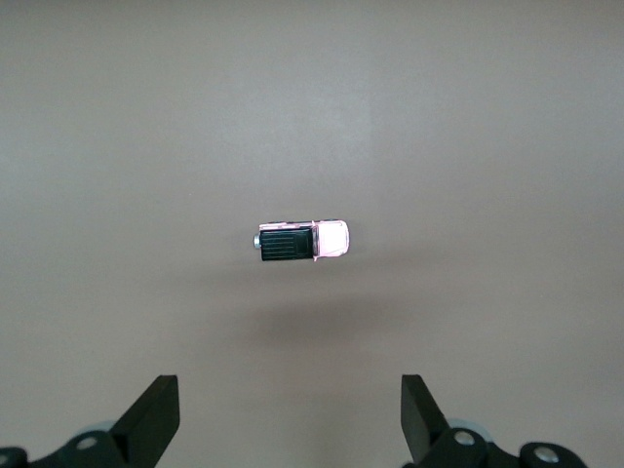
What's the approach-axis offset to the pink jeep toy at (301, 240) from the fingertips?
349 mm
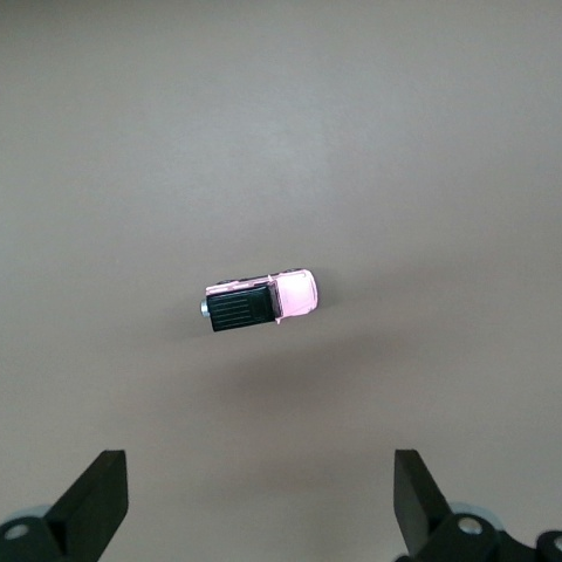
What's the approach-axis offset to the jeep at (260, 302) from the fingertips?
338 mm
